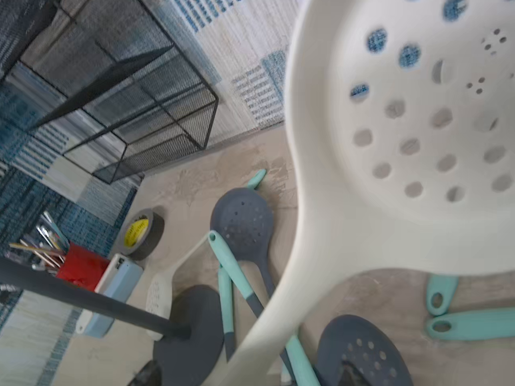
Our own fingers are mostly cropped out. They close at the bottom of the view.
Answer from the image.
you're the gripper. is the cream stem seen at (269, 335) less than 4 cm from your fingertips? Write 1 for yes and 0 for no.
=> 1
